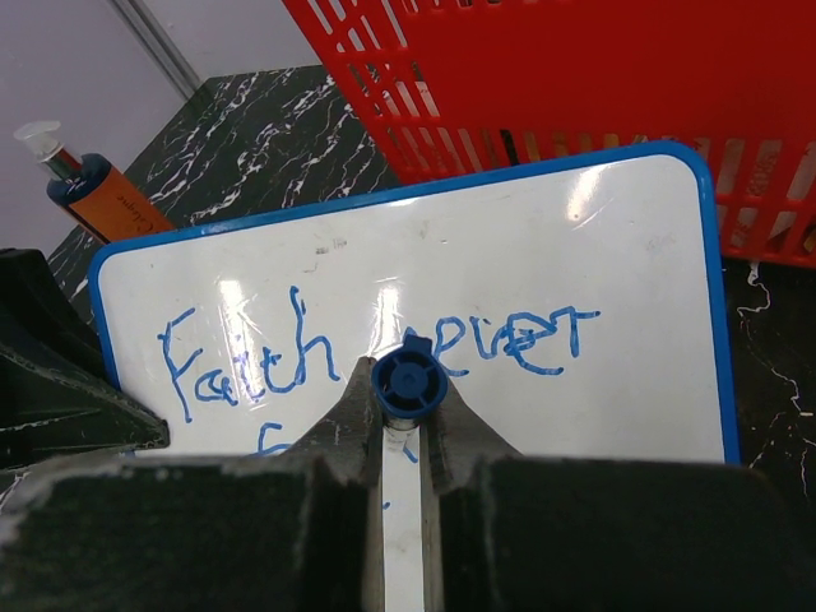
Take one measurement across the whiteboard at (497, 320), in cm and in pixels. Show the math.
Physical size ≈ 29.9 cm
Edges: (106, 358), (722, 299)
Size in pixels = √((722 − 106)² + (358 − 299)²) = 619 px
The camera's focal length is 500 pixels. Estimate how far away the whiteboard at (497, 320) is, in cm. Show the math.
Depth = focal length × physical size / size in pixels = 500 × 29.9 / 619 = 24.2 cm
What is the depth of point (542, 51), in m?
0.24
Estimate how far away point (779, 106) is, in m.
0.22
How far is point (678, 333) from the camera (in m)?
0.21
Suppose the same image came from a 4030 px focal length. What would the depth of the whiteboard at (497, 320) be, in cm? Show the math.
Depth = focal length × physical size / size in pixels = 4030 × 29.9 / 619 = 194.7 cm
